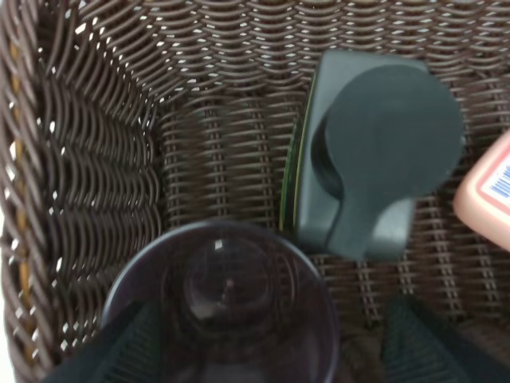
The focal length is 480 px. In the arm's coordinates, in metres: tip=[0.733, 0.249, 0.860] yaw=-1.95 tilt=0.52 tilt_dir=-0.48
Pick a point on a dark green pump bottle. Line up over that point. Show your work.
Dark green pump bottle: pixel (374, 159)
Spot straight below the gripper: (251, 282)
Gap right in the image ≈ 0.021 m
Gap up in the image ≈ 0.035 m
Image right, in the arm's axes = (cos(yaw), sin(yaw)) = (cos(-1.95), sin(-1.95)) = (-0.370, -0.929)
Image up, in the arm's axes = (-sin(yaw), cos(yaw)) = (0.929, -0.370)
Move = gap right * image right + gap up * image up = 0.021 * (-0.370, -0.929) + 0.035 * (0.929, -0.370) = (0.025, -0.032) m
New position = tip + move = (0.733, 0.249) + (0.025, -0.032) = (0.758, 0.217) m
Length of the move = sqrt(0.025^2 + (-0.032)^2) = 0.041 m
Already lined up (within 0.02 m)? 0.041 >= 0.02, so no
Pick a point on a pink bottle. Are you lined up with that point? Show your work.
Pink bottle: pixel (490, 191)
Spot straight below the gripper: (251, 282)
Gap right in the image ≈ 0.097 m
Gap up in the image ≈ 0.040 m
Image right, in the arm's axes = (cos(yaw), sin(yaw)) = (cos(-1.95), sin(-1.95)) = (-0.370, -0.929)
Image up, in the arm's axes = (-sin(yaw), cos(yaw)) = (0.929, -0.370)
Move = gap right * image right + gap up * image up = 0.097 * (-0.370, -0.929) + 0.040 * (0.929, -0.370) = (0.001, -0.105) m
New position = tip + move = (0.733, 0.249) + (0.001, -0.105) = (0.734, 0.144) m
Length of the move = sqrt(0.001^2 + (-0.105)^2) = 0.105 m
Lined up (within 0.02 m)? 0.105 >= 0.02, so no
